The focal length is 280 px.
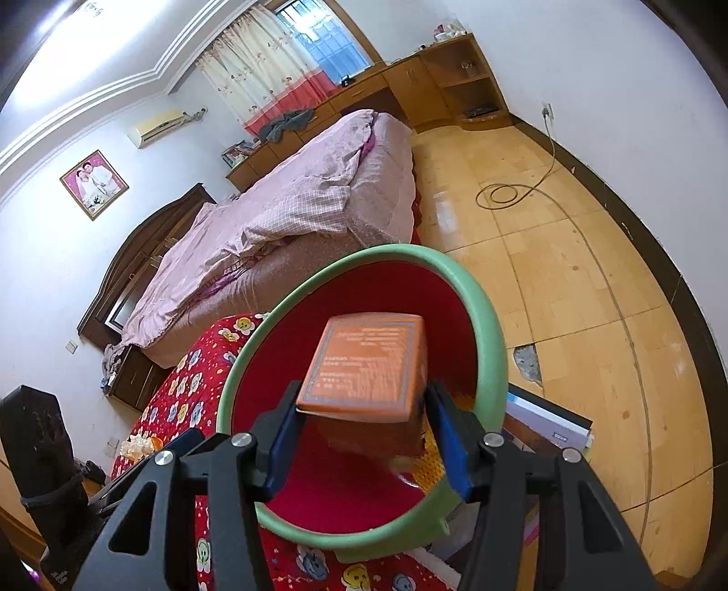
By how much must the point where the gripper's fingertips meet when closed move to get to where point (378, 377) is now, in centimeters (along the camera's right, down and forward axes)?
(0.4, -1.4, -2.7)

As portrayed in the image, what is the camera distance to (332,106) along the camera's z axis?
2.28 m

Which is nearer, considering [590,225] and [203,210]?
[590,225]

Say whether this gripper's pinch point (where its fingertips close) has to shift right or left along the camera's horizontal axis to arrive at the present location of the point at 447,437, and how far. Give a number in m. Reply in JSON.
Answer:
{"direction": "right", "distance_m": 0.027}

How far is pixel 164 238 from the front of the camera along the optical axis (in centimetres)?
212.2

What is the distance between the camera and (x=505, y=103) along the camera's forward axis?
1416 mm

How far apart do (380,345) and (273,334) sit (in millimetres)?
200

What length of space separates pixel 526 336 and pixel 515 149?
52.31 inches

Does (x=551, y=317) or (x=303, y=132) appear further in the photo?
(x=303, y=132)

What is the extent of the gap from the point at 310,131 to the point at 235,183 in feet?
4.32

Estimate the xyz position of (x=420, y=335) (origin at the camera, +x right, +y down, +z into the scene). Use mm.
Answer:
(22, 8, 111)

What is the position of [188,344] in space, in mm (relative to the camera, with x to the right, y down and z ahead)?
(-935, 151, 1263)

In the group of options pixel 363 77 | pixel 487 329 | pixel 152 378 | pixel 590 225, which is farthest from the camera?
pixel 363 77

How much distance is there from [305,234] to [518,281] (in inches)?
26.84

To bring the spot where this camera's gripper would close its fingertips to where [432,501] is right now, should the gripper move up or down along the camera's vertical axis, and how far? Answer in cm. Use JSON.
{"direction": "down", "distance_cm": 5.5}

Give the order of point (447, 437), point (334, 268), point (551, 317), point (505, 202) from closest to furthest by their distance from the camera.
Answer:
point (447, 437)
point (334, 268)
point (551, 317)
point (505, 202)

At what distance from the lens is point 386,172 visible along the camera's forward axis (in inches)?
39.58

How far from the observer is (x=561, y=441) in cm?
26.2

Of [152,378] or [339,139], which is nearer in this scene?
[339,139]

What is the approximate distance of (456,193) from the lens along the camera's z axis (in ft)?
4.38

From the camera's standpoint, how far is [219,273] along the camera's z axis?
94.1 cm

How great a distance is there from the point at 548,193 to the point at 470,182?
1.584 feet

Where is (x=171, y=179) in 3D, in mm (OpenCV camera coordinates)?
(-2150, -1512, 2277)

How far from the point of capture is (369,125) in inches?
52.89

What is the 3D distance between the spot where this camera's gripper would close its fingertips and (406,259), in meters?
0.12

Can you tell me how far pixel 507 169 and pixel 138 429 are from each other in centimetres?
182.9

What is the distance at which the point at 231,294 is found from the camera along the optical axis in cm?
91.7
